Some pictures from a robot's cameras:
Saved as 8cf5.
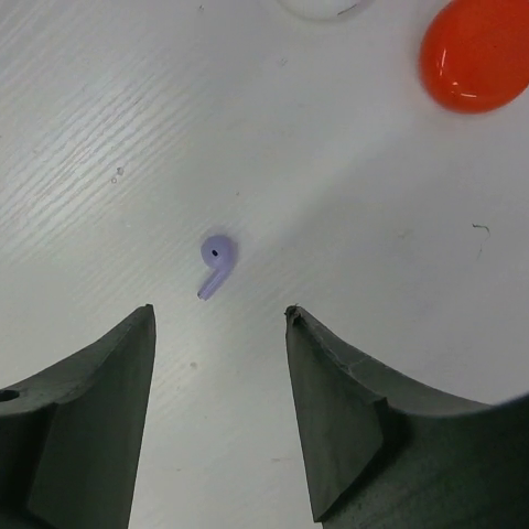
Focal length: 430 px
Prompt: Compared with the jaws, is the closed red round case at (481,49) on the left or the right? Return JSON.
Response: {"result": "right"}

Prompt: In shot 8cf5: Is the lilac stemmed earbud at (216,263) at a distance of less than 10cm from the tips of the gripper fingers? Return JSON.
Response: {"result": true}

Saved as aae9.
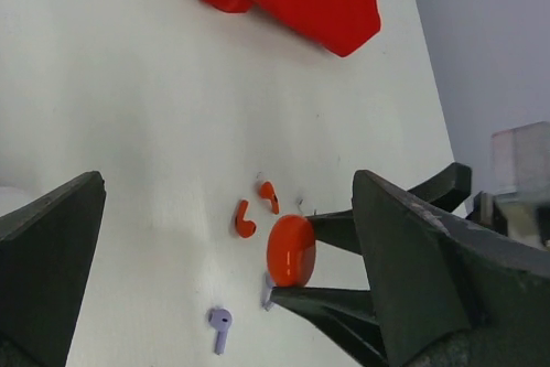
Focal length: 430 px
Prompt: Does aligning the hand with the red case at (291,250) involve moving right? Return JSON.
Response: {"result": true}

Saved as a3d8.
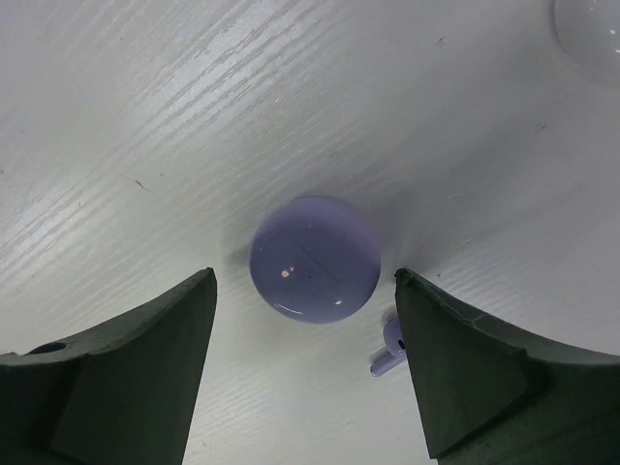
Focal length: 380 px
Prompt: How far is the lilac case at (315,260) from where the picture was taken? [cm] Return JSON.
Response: {"result_cm": 13.3}

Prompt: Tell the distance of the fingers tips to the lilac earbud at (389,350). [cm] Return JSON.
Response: {"result_cm": 4.6}

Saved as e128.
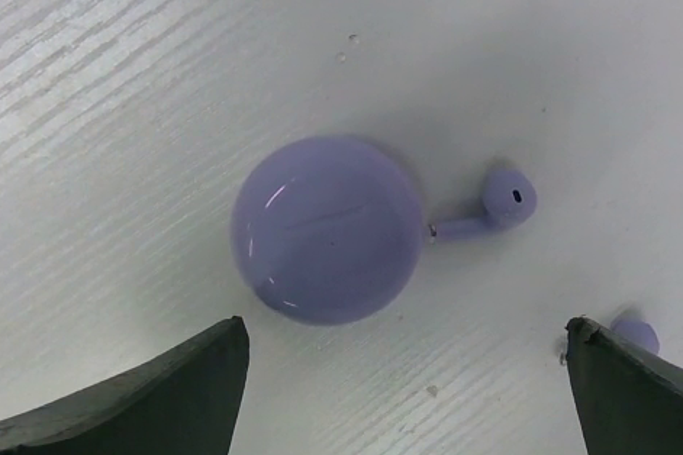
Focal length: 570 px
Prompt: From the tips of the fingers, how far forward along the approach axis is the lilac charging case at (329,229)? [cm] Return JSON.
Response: {"result_cm": 1.4}

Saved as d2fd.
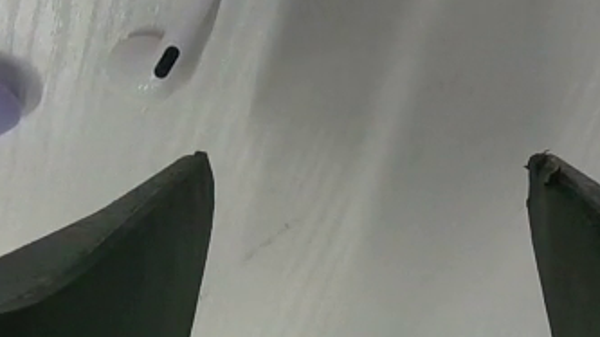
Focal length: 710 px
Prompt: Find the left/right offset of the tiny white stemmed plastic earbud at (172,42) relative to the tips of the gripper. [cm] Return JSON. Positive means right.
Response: {"right_cm": -4.7}

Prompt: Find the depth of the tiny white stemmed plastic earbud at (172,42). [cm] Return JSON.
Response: {"result_cm": 16.6}

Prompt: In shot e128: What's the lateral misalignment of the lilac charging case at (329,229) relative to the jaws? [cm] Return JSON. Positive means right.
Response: {"right_cm": -1.9}

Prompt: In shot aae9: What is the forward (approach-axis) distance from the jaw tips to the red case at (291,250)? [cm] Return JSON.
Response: {"result_cm": 2.7}

